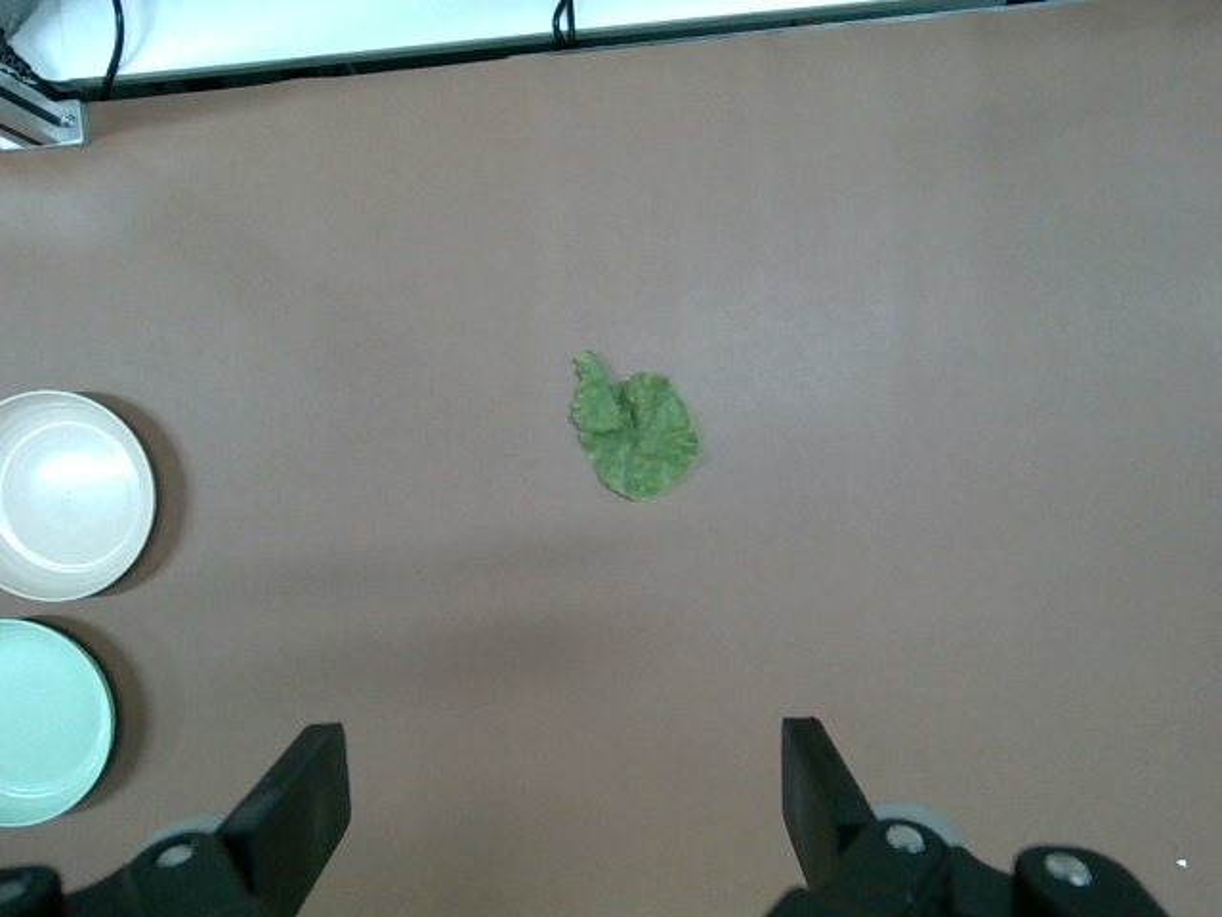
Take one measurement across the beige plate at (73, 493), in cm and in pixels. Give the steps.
Real size ≈ 19.3 cm
Edges: (78, 394), (78, 598)
Size in pixels = 598 - 394 = 204 px
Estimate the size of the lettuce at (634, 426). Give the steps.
Real size ≈ 13.5 cm
Edges: (599, 360), (667, 488)
Size in pixels = sqrt((667 - 599)^2 + (488 - 360)^2) = 145 px
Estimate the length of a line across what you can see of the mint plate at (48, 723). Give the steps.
Real size ≈ 17.4 cm
Edges: (58, 631), (58, 814)
Size in pixels = 814 - 631 = 183 px
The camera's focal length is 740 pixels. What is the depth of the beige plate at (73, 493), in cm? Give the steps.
Distance from the camera = focal length * real size / size in pixels = 740 * 19.3 / 204 = 70.0 cm
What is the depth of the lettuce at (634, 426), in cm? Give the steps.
Distance from the camera = focal length * real size / size in pixels = 740 * 13.5 / 145 = 68.9 cm
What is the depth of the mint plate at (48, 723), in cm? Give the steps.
Distance from the camera = focal length * real size / size in pixels = 740 * 17.4 / 183 = 70.4 cm
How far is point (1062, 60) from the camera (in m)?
0.666
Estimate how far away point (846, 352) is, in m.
0.683
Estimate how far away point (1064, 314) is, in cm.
67.4
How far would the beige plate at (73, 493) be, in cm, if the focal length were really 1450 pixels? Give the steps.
Distance from the camera = focal length * real size / size in pixels = 1450 * 19.3 / 204 = 137.2 cm
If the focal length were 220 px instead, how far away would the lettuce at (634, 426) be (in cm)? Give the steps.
Distance from the camera = focal length * real size / size in pixels = 220 * 13.5 / 145 = 20.5 cm
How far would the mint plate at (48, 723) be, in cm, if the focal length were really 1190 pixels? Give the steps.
Distance from the camera = focal length * real size / size in pixels = 1190 * 17.4 / 183 = 113.1 cm
